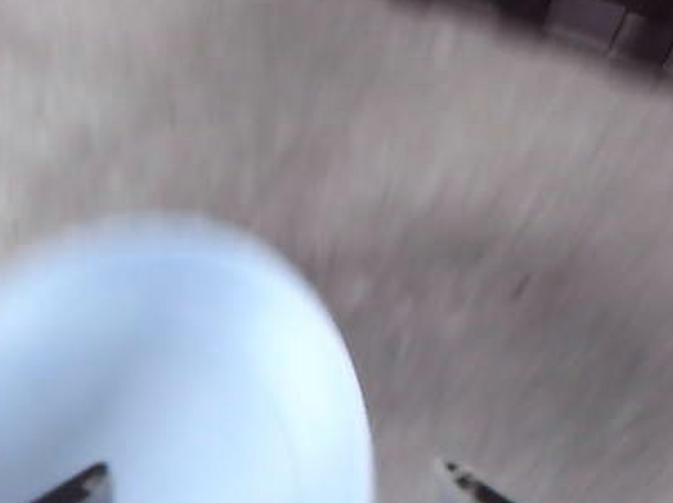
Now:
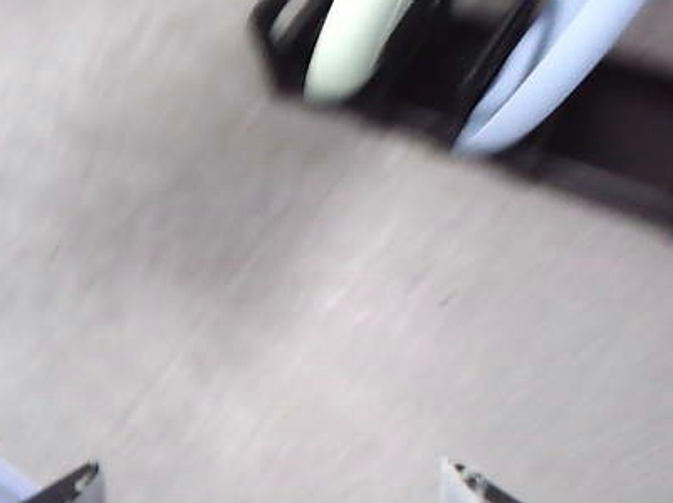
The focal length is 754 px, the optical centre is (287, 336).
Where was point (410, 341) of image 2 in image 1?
[469, 353]
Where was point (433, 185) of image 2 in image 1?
[498, 98]
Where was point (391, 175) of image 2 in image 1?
[434, 86]
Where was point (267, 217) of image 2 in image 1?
[264, 168]
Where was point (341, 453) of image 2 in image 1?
out of view
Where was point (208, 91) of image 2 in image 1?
out of view
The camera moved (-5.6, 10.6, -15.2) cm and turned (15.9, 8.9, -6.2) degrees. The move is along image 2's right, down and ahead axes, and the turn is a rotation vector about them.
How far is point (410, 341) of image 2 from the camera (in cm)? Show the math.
Same point in image 1: (469, 353)
Lens distortion: small
Without the rotation = (469, 353) rotated by (-15.9, -8.9, 6.2) degrees = (339, 580)
Parallax in y = 580 - 341 = 239 px
Pixels from centre = 580 - 336 = 244 px
Depth = (focal length · move down - pixels from centre · move ahead) / parallax = (754 · 10.6 - 244 · (-15.2)) / 239 = (7992.4 - (-3708.8)) / 239 = 11701.2 / 239 = 49.0 cm
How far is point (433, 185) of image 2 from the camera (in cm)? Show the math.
Same point in image 1: (498, 98)
Lens distortion: small
Without the rotation = (498, 98) rotated by (-15.9, -8.9, 6.2) degrees = (381, 335)
Parallax in y = 335 - 185 = 150 px
Pixels from centre = 335 - 336 = -1 px
Depth = (focal length · move down - pixels from centre · move ahead) / parallax = (754 · 10.6 - (-1) · (-15.2)) / 150 = (7992.4 - 15.2) / 150 = 7977.2 / 150 = 53.2 cm
